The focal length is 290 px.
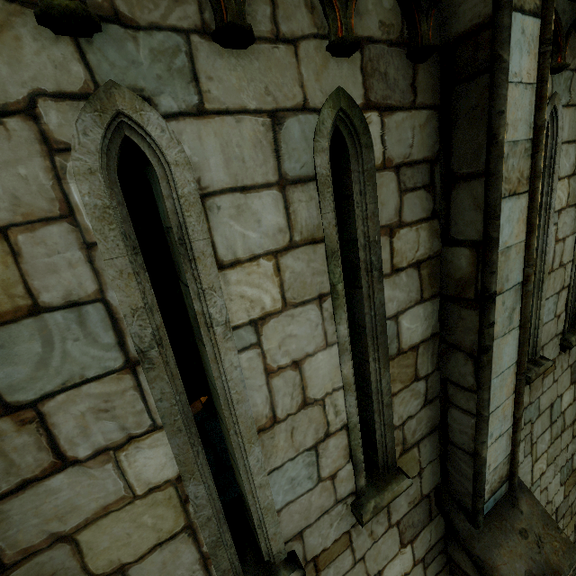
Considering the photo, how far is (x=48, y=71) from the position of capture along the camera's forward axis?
88 centimetres

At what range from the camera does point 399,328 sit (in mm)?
1916

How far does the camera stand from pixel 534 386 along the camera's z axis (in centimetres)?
323

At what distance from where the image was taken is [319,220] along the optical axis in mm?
1453

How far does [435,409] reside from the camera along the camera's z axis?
231 centimetres

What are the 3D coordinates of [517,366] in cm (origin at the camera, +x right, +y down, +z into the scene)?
(178, 61, 223)

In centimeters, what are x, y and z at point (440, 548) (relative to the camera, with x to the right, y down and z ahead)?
(142, 242, 268)

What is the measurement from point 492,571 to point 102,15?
400 cm

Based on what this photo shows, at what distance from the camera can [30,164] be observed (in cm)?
90

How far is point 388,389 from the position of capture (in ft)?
6.42

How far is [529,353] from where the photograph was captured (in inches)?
123

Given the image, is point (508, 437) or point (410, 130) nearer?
point (410, 130)

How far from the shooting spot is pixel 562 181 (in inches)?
106

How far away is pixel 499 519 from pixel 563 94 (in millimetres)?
3641

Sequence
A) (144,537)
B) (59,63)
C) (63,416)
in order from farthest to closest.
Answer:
(144,537) → (63,416) → (59,63)

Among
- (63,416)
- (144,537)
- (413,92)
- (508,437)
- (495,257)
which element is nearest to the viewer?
(63,416)

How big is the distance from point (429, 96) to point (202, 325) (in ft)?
5.89

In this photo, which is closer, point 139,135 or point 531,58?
point 139,135

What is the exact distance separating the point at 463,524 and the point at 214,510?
2204mm

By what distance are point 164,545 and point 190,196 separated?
5.28 ft

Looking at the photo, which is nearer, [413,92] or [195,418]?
[413,92]

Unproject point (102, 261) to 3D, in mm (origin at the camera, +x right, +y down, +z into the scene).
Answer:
(-670, -96, 1038)

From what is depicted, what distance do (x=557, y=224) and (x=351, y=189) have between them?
2.56 meters
